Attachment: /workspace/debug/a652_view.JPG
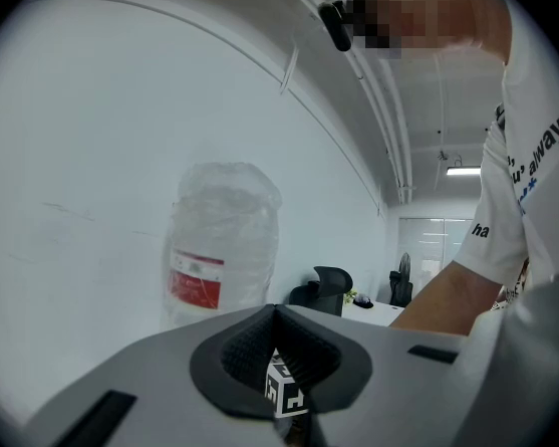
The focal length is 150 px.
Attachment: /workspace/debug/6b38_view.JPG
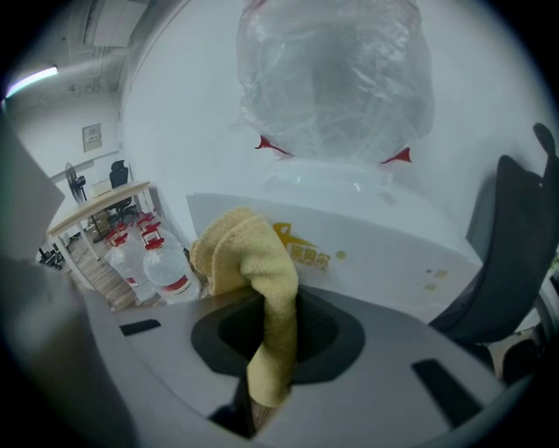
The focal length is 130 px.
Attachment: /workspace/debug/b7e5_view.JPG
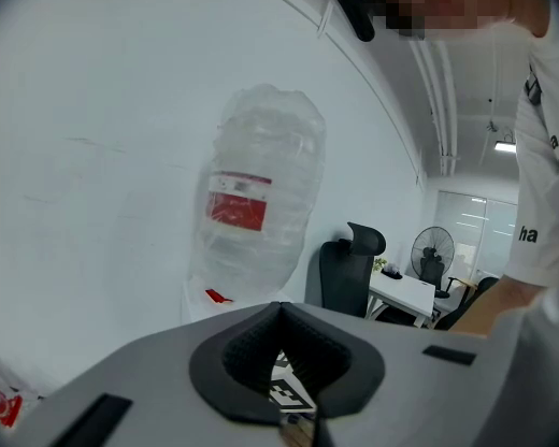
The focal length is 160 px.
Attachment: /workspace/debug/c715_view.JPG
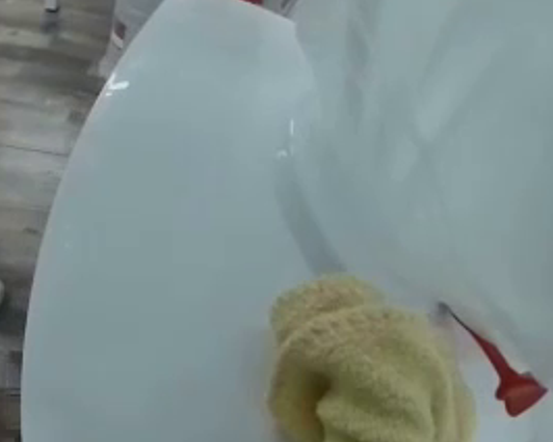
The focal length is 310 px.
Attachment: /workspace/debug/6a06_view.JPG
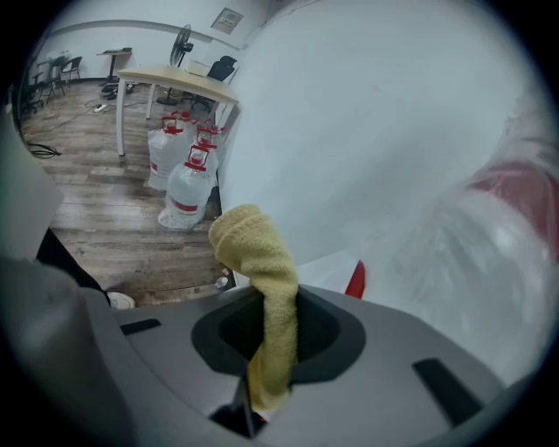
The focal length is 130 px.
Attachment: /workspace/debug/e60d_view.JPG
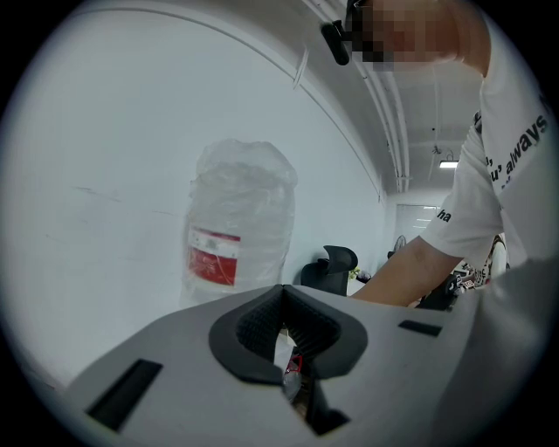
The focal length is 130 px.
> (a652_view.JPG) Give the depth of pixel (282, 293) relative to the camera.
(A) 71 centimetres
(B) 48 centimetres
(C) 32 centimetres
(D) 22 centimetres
(A)
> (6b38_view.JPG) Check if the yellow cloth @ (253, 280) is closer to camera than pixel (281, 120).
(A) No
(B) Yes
(B)
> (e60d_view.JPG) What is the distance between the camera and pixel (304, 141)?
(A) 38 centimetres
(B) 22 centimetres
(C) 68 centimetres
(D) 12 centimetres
(C)
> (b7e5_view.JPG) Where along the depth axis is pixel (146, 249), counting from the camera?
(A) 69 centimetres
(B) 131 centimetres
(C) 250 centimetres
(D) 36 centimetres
(D)
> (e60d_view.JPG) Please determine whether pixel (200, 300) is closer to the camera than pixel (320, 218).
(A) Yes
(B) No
(A)
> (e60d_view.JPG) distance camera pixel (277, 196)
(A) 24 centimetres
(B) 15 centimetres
(A)
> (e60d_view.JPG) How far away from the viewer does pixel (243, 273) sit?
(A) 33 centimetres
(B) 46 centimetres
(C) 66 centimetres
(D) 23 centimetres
(D)
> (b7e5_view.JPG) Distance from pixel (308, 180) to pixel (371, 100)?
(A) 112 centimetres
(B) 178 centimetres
(A)
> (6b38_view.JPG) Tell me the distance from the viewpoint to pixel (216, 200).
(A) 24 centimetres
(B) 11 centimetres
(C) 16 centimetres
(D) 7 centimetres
(B)
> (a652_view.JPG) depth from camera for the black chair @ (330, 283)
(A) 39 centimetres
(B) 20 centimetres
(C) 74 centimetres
(C)
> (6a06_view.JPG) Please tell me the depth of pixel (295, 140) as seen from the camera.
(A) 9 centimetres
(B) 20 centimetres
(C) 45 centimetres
(C)
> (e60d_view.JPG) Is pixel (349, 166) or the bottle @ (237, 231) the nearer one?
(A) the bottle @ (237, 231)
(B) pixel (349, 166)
(A)
